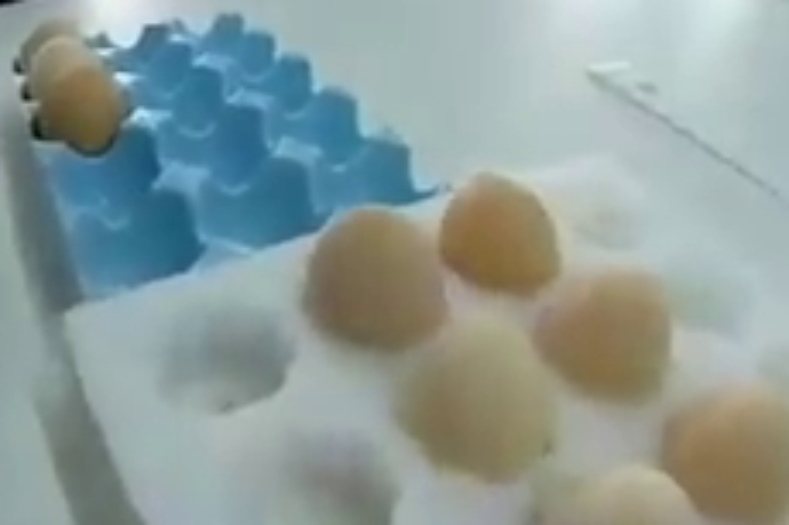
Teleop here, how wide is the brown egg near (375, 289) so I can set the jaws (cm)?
4.0 centimeters.

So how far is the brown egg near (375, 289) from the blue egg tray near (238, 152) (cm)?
12.5 centimeters.

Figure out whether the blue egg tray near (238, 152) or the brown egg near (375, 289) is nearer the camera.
The brown egg.

